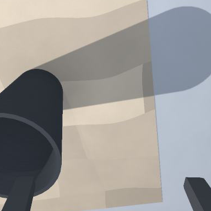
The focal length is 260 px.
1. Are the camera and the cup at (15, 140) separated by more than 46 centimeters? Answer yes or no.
no
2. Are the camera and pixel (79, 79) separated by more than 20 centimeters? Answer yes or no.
yes
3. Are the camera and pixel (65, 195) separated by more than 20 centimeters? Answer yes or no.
yes
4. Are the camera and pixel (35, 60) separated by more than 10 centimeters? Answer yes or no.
yes
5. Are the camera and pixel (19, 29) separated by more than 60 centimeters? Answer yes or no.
no
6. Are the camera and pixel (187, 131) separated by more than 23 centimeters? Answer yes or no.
yes
